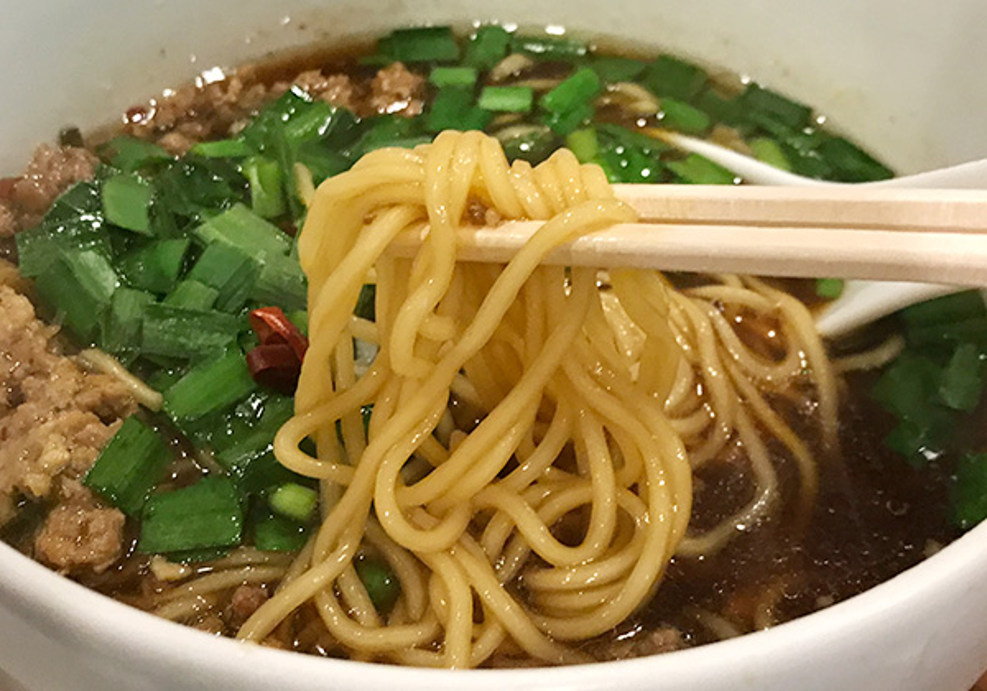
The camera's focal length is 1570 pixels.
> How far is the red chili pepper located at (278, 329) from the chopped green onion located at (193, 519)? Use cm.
3.2
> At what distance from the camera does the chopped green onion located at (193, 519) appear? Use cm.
23.3
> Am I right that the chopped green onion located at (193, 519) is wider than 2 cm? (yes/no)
No
